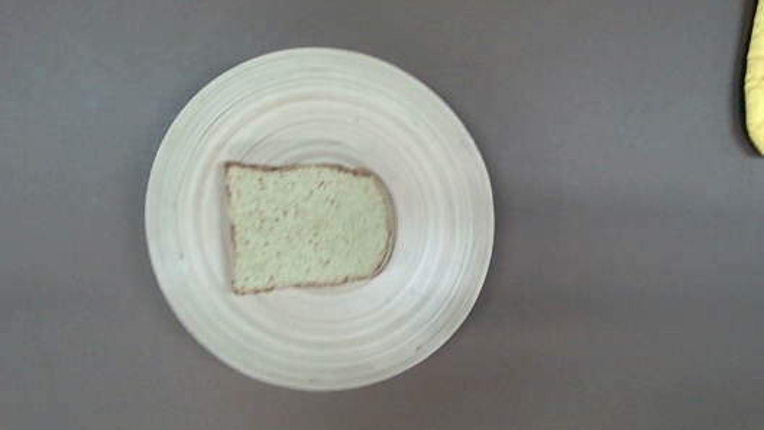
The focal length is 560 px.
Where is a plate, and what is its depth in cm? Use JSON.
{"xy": [301, 104], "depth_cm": 48.6}
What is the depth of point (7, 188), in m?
0.486
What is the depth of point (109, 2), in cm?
46.8
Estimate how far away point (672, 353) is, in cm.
61.6
